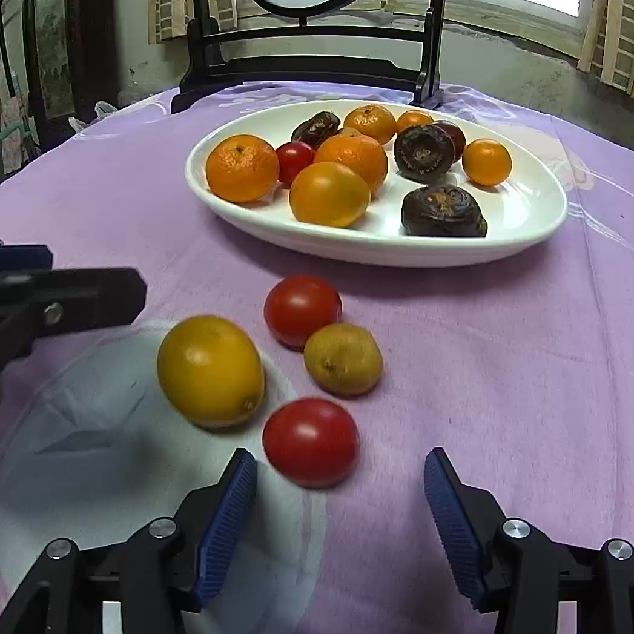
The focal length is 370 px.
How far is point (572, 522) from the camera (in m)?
0.110
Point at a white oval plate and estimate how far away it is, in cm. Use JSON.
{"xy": [525, 210], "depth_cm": 21.6}
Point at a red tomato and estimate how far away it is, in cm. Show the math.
Location: (310, 439)
Edges: (263, 442), (358, 442)
Size in the image = 358 − 263 = 95 px
True size ≈ 3.0 cm
Depth = focal length × true size / size in the image = 370 × 3.0 / 95 = 11.7 cm
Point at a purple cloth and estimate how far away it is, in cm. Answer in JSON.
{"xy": [603, 376], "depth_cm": 14.8}
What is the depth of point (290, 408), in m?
0.116
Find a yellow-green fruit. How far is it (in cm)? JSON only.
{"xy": [209, 366], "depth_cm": 11.5}
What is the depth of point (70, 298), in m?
0.077
